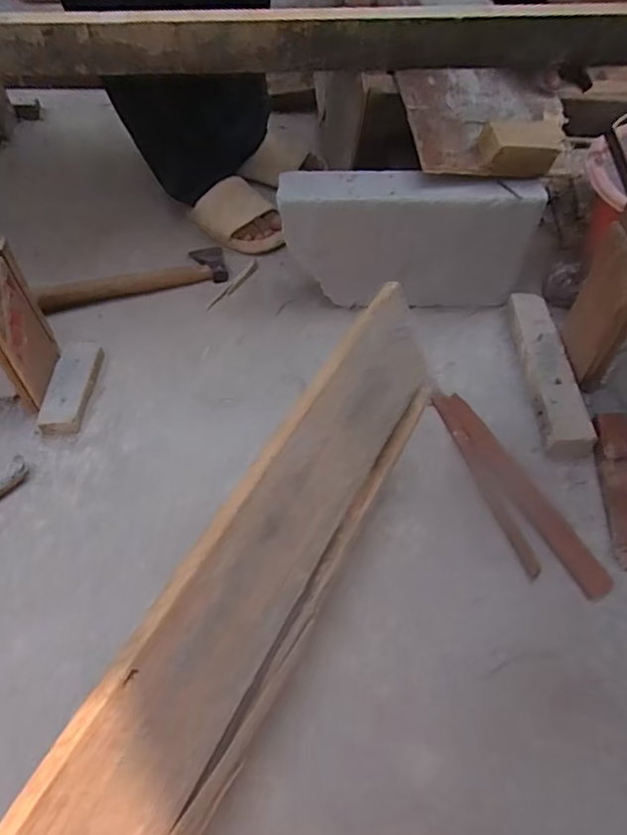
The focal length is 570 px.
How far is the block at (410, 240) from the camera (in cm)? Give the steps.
Opposite edges: (277, 204), (547, 204)
Actual span: about 41.0 cm
Apparent span = 547 - 277 = 270 px
Distance = focal length * actual span / apparent span = 570 * 41.0 / 270 = 86.6 cm
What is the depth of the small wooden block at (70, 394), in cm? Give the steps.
Opposite edges: (87, 342), (54, 435)
Actual span: about 13.8 cm
Apparent span = sqrt((87 - 54)^2 + (435 - 342)^2) = 99 px
Distance = focal length * actual span / apparent span = 570 * 13.8 / 99 = 79.5 cm
